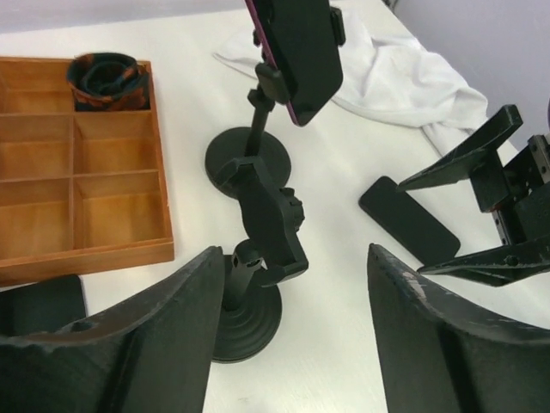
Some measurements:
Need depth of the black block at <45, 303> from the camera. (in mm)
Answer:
about 360 millimetres
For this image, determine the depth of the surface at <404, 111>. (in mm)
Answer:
about 586 millimetres
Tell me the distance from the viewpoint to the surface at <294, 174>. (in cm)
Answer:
about 50.4 centimetres
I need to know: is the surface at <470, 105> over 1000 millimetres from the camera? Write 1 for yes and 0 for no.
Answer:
0
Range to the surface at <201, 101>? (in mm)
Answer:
about 536 millimetres
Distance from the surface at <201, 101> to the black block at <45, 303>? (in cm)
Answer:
about 31.7 centimetres
